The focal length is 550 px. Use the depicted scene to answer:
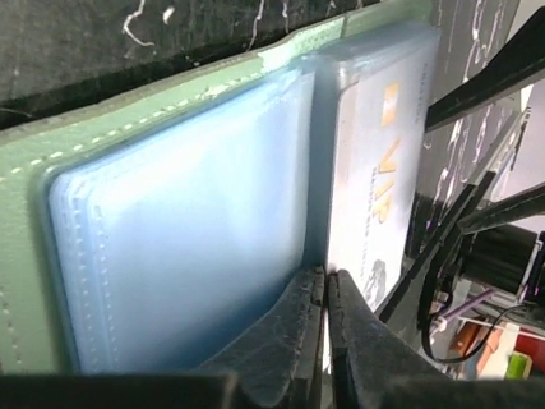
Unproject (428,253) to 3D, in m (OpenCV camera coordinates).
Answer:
(0.114, 0.036, 0.392)

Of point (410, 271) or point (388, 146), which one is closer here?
point (388, 146)

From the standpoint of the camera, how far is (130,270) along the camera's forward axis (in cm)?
9.0

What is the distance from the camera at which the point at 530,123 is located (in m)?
0.70

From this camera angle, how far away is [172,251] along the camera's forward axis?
0.320ft

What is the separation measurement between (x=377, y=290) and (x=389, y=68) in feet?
0.25

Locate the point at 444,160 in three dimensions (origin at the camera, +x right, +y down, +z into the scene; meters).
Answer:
(0.102, -0.026, 0.319)

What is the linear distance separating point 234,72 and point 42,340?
55mm

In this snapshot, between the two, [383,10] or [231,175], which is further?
[383,10]

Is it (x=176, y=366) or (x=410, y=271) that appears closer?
(x=176, y=366)

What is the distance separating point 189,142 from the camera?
92 mm

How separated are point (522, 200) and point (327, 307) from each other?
7.6cm

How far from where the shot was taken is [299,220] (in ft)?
0.45

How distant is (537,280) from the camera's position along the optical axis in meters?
0.45

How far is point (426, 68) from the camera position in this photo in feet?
0.53

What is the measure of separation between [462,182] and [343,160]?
30.4 centimetres

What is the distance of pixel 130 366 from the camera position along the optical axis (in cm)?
9.8

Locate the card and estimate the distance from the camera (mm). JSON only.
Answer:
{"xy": [364, 180], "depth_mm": 149}
